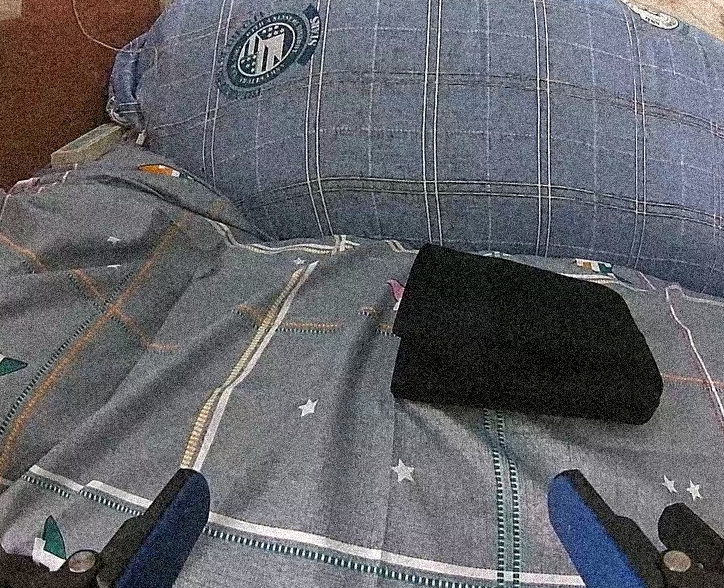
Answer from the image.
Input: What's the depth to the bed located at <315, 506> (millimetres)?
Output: 232 mm
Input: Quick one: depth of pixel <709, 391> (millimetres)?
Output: 286 mm
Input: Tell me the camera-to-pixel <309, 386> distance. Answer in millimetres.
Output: 311 mm
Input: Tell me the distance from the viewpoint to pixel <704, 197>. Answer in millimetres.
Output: 462 mm
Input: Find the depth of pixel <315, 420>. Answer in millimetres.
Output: 284 mm
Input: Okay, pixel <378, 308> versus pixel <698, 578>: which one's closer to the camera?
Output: pixel <698, 578>
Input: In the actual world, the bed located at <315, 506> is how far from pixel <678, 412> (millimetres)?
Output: 314 mm
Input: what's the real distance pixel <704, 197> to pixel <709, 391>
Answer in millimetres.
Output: 361 mm
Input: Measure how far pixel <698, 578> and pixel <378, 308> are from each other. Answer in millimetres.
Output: 357 mm
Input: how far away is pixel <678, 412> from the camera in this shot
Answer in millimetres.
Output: 271 mm
